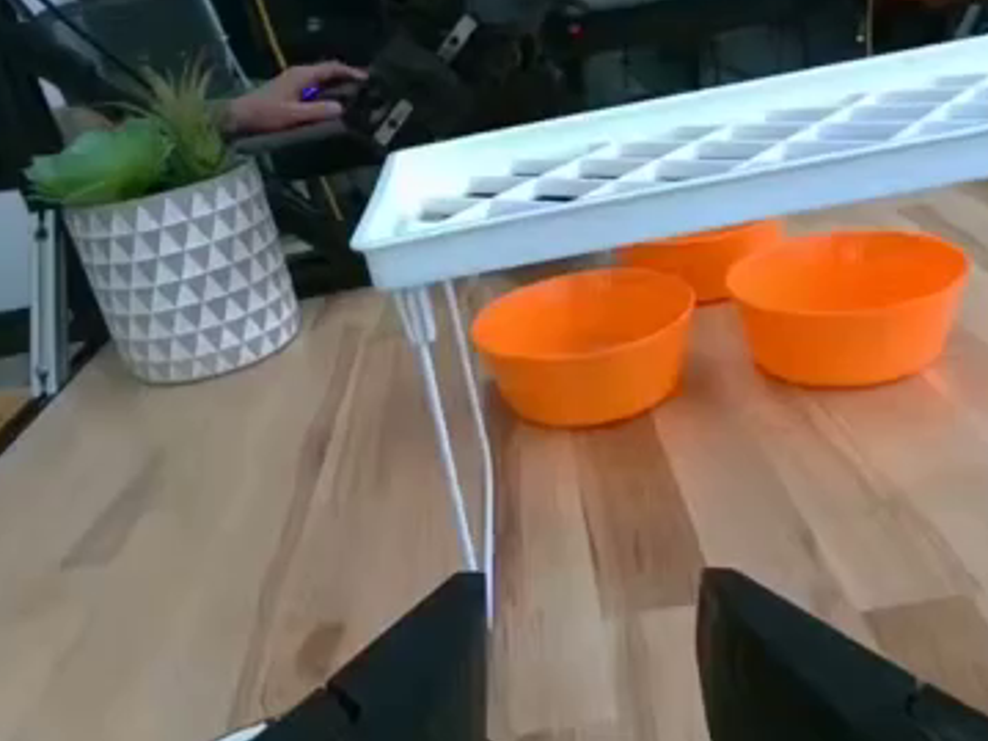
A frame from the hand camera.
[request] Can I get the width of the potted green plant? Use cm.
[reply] 12.9
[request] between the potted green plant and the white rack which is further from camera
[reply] potted green plant
